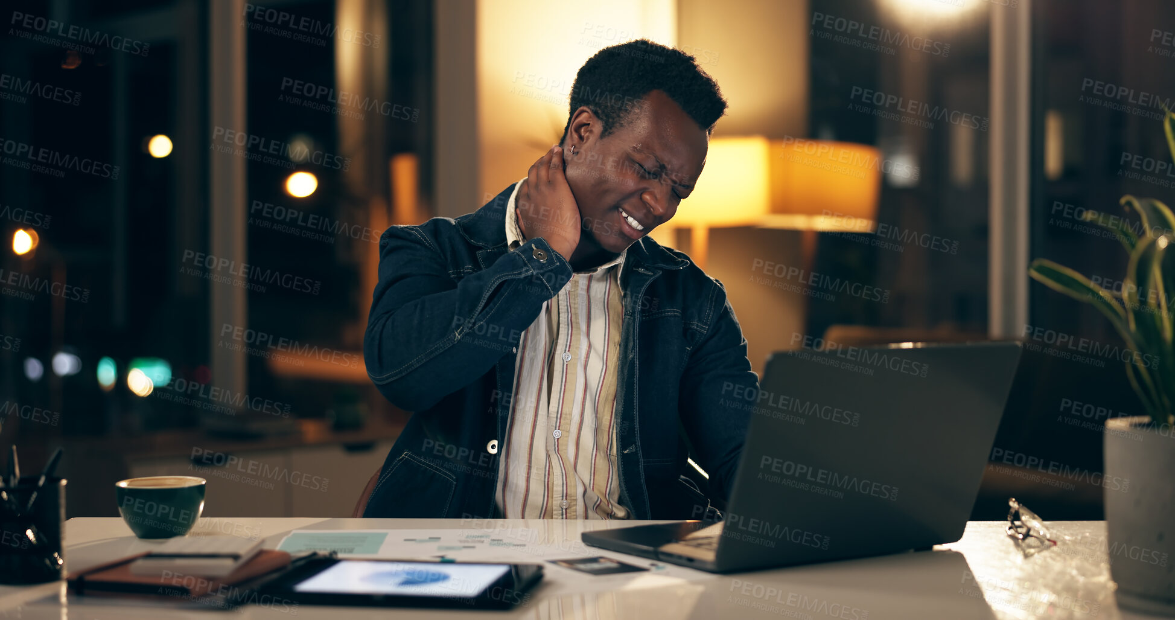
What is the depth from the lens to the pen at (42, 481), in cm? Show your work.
Edges: (62, 450), (26, 508)
Physical span across the line of sight ~ 6.7 cm
Span in pixels = sqrt((62 - 26)**2 + (508 - 450)**2) = 68 px
Focal length ~ 960 px
Depth = focal length * physical span / span in pixels = 960 * 6.7 / 68 = 94.6 cm
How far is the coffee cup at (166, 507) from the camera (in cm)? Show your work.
Edges: (116, 501), (204, 501)
Physical span across the line of sight ~ 9.9 cm
Span in pixels = 204 - 116 = 88 px
Depth = focal length * physical span / span in pixels = 960 * 9.9 / 88 = 108.0 cm
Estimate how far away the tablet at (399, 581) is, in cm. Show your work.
Edges: (272, 582), (530, 589)
Physical span across the line of sight ~ 22.8 cm
Span in pixels = sqrt((530 - 272)**2 + (589 - 582)**2) = 258 px
Depth = focal length * physical span / span in pixels = 960 * 22.8 / 258 = 84.8 cm
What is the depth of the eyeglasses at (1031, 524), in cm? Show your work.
Edges: (1009, 499), (1047, 549)
Physical span across the line of sight ~ 7.3 cm
Span in pixels = sqrt((1047 - 1009)**2 + (549 - 499)**2) = 63 px
Depth = focal length * physical span / span in pixels = 960 * 7.3 / 63 = 111.2 cm
